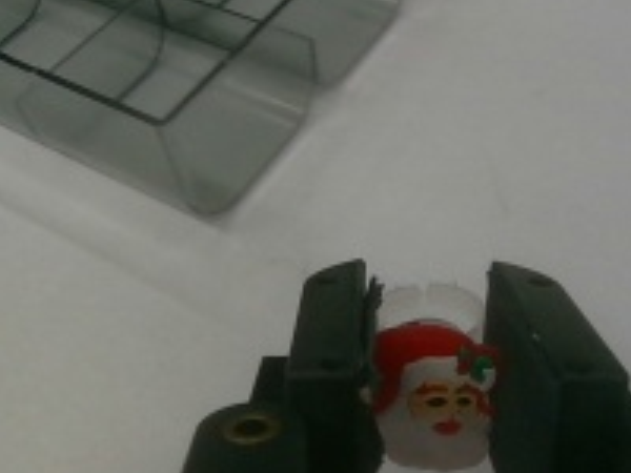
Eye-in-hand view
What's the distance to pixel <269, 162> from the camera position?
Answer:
It's about 8.5 in away.
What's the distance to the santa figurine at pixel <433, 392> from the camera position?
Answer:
It's about 3.4 in away.
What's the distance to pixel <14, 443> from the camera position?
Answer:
It's about 6.7 in away.
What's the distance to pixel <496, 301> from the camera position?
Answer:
It's about 3.7 in away.
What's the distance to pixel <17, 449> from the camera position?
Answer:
It's about 6.6 in away.
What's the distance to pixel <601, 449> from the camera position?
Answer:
It's about 2.8 in away.
